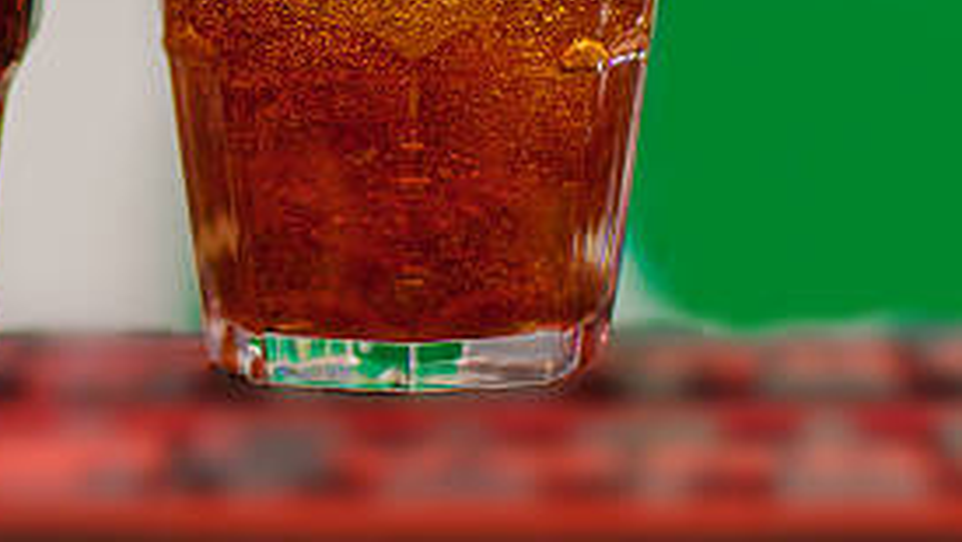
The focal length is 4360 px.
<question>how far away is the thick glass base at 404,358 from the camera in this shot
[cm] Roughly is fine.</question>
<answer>59</answer>
